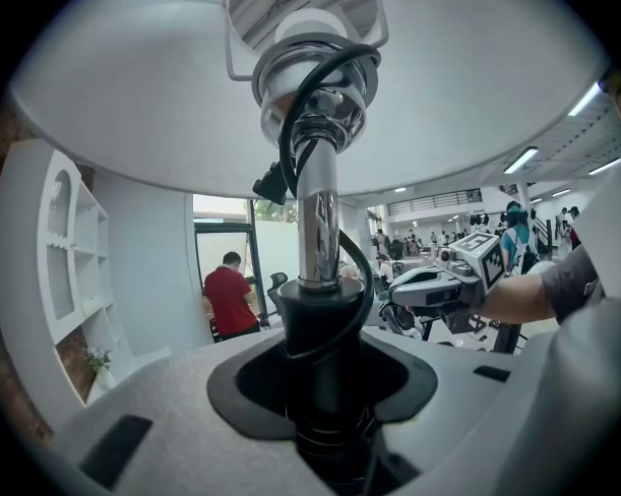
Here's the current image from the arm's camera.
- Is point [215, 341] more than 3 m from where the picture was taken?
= no
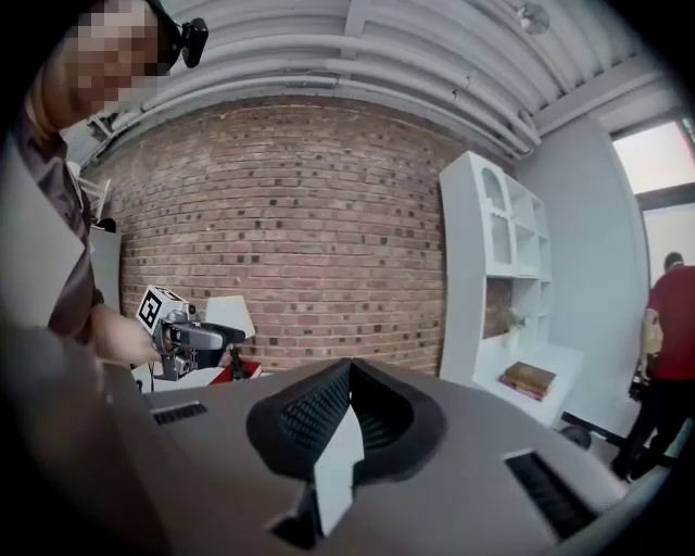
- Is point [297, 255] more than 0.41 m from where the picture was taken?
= yes
